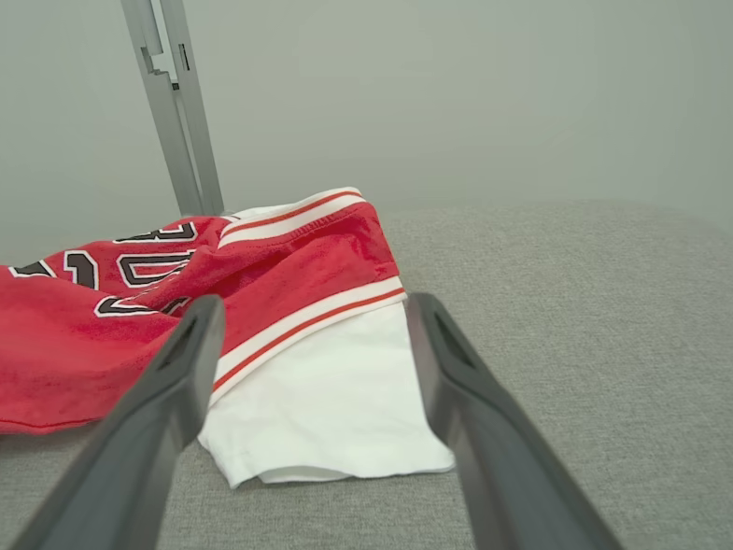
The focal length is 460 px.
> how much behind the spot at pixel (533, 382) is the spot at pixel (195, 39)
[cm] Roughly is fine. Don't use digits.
Thirty-three centimetres.
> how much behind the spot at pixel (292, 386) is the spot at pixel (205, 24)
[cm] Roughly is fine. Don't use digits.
Thirty-four centimetres.
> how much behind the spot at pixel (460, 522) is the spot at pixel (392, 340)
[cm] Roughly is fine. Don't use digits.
Eight centimetres.
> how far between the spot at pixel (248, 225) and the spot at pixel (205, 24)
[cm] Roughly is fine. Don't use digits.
Forty-six centimetres.
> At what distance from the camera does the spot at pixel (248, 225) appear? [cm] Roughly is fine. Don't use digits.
Twenty-eight centimetres.
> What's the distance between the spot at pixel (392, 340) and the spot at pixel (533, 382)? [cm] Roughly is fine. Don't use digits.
Eight centimetres.
